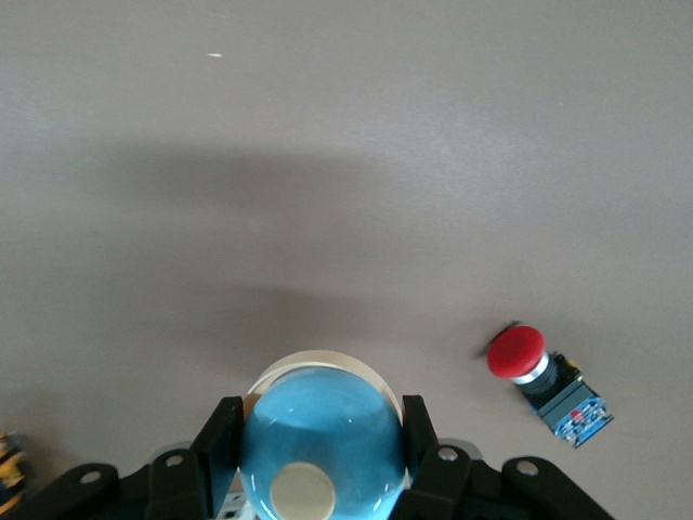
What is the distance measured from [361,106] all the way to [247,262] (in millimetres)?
118

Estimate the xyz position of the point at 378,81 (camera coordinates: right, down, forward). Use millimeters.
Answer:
(17, -104, 242)

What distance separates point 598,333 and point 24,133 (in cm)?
38.1

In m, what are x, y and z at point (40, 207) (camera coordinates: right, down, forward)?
(-0.190, -0.033, 0.256)

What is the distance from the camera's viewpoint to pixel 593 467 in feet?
0.98

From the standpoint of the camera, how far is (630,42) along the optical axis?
23.9 centimetres

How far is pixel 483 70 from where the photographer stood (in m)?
0.24

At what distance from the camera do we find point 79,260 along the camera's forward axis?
26.3 centimetres

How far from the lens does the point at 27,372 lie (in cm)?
27.9

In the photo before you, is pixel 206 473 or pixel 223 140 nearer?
pixel 206 473

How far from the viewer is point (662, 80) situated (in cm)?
24.3

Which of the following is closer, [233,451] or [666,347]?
[233,451]

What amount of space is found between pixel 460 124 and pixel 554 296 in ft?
0.41

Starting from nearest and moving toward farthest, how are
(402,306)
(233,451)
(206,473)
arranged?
(206,473) < (233,451) < (402,306)

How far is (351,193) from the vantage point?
0.840ft

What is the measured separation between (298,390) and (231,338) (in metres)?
0.14

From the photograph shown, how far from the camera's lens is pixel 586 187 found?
25.6 centimetres

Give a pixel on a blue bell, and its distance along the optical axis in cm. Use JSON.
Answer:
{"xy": [318, 439], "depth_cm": 13.6}

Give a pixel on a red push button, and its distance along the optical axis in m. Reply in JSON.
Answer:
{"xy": [538, 372], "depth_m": 0.249}
